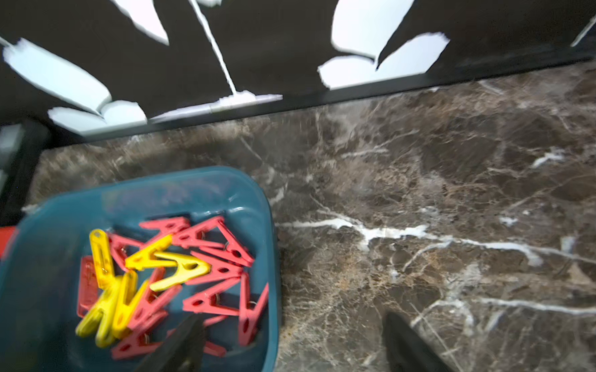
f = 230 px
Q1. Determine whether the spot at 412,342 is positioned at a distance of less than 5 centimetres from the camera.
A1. no

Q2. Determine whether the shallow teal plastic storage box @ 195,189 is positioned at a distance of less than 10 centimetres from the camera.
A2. no

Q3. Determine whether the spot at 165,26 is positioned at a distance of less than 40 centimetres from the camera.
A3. yes

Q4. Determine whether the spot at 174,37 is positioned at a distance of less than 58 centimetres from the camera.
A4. yes

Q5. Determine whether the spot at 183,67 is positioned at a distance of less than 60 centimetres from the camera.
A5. yes

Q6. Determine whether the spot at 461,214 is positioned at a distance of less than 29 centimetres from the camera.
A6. yes

